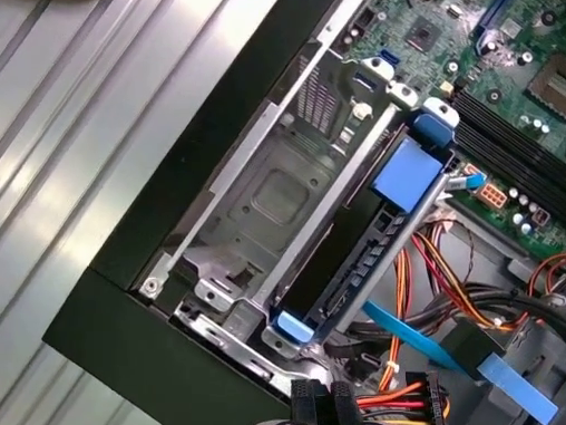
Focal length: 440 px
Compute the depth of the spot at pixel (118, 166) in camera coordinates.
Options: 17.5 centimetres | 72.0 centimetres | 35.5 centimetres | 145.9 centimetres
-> 35.5 centimetres
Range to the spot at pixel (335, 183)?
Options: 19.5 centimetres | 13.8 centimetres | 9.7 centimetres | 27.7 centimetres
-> 19.5 centimetres
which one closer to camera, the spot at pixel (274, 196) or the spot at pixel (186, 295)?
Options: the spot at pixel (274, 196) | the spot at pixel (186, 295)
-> the spot at pixel (186, 295)
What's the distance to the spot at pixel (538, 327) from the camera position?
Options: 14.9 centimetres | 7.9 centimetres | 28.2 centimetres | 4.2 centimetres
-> 28.2 centimetres
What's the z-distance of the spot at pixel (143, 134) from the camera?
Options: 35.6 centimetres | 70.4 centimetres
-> 35.6 centimetres
